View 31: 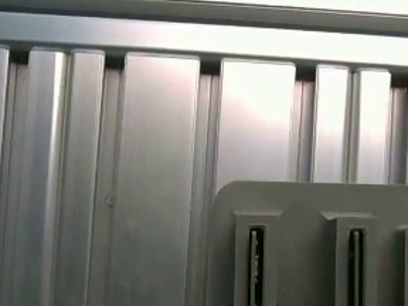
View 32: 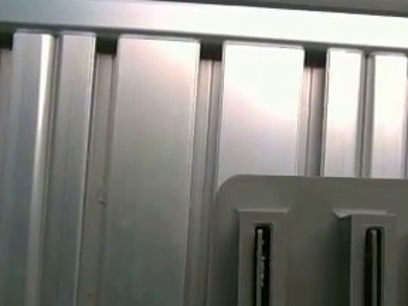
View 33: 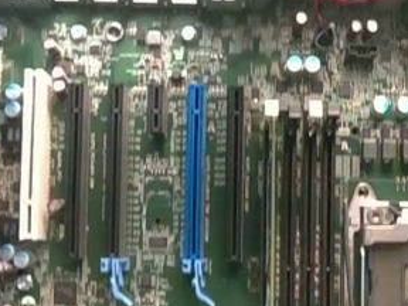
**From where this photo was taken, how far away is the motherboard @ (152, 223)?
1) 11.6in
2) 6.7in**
1

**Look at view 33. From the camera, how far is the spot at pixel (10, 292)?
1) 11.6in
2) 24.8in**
1

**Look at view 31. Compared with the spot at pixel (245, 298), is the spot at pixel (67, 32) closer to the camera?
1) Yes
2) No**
2

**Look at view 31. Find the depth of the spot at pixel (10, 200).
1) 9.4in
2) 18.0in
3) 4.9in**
1

